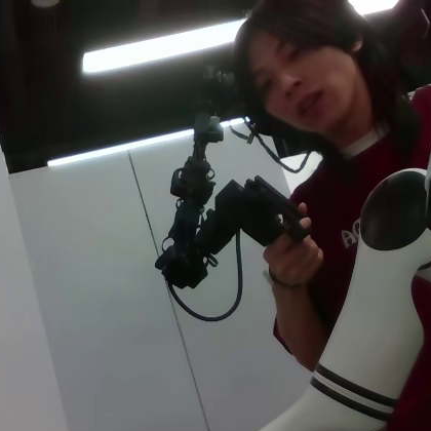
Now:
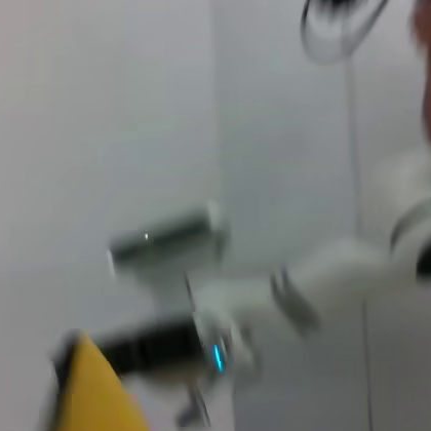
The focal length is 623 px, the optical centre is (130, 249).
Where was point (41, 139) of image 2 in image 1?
out of view
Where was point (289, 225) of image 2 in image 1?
[138, 413]
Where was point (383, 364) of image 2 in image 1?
out of view
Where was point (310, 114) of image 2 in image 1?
[133, 301]
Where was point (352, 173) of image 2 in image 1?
[183, 350]
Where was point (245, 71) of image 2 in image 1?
[66, 271]
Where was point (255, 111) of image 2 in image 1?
[82, 307]
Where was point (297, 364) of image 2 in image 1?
out of view
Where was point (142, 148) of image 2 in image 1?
out of view
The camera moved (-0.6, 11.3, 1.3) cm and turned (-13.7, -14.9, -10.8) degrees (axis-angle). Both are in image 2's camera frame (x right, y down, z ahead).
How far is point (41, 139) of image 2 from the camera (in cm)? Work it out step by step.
Same point in image 1: out of view, so can't triangulate
Estimated depth ≈ 84.4 cm
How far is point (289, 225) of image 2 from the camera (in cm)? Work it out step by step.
Same point in image 1: (138, 413)
Lens distortion: small
With the camera's turn undone = (138, 413) rotated by (13.7, 14.9, 10.8) degrees = (284, 277)
Disparity in y = 277 - 225 = 52 px
Pixels from centre = 277 - 249 = 28 px
Depth = (focal length · move down - pixels from centre · move ahead) / disparity = (623 · 11.3 - 28 · 1.3) / 52 = (7039.9 - 36.4) / 52 = 7003.5 / 52 = 134.7 cm
